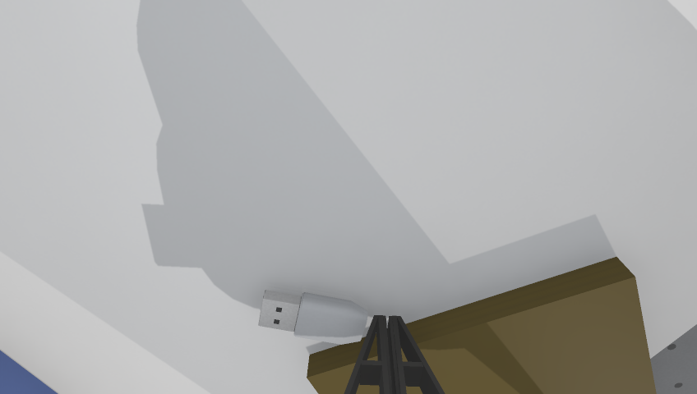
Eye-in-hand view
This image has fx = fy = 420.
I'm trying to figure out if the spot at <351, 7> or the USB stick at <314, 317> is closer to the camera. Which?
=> the spot at <351, 7>
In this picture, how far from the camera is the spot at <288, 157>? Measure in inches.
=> around 4.6 in
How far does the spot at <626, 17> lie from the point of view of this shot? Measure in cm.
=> around 9.8 cm
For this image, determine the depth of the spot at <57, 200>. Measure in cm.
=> around 12.4 cm
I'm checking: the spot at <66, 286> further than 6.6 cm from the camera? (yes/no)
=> yes
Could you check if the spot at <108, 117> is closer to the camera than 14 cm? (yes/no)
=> yes
